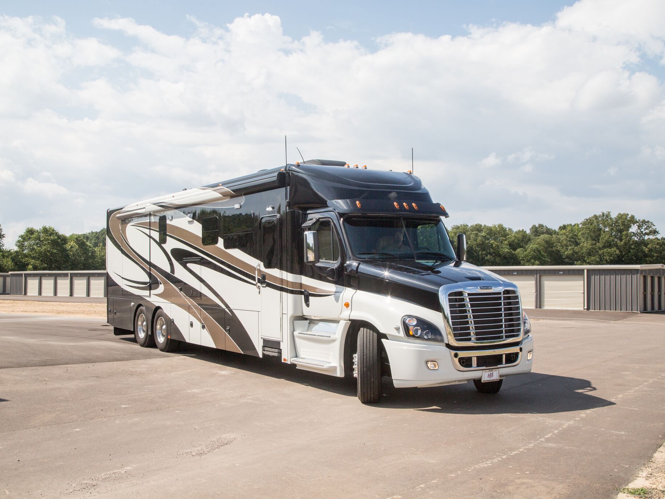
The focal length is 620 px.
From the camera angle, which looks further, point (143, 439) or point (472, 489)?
point (143, 439)

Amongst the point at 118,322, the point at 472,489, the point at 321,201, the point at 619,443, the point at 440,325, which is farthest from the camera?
the point at 118,322

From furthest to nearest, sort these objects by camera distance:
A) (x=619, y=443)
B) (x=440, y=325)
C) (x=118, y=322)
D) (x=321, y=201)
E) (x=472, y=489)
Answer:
(x=118, y=322) → (x=321, y=201) → (x=440, y=325) → (x=619, y=443) → (x=472, y=489)

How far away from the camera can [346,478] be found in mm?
5502

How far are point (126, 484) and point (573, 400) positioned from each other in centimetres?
644

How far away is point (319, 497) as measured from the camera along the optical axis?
16.4ft

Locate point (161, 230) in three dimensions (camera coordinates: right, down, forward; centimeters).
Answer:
(-398, -45, 1447)

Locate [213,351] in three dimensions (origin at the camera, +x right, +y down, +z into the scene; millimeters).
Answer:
(-2964, 2539, 15485)

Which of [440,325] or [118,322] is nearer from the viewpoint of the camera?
[440,325]

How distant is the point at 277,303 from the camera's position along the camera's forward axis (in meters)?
10.4

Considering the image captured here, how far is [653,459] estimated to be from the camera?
6084mm

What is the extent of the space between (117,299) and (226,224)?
6545 millimetres

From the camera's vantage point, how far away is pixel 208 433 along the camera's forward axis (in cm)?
721

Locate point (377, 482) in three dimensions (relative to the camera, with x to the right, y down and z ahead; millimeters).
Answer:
(392, 2009, 5380)

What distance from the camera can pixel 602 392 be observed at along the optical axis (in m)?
9.78

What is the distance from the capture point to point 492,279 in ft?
29.1

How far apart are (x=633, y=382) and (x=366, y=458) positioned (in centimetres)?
672

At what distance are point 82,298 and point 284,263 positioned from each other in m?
60.8

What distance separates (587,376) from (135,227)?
1100 centimetres

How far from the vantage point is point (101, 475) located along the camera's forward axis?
223 inches

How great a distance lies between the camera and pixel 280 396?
9555 millimetres

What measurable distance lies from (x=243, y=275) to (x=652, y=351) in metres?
11.3

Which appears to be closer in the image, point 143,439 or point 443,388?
point 143,439
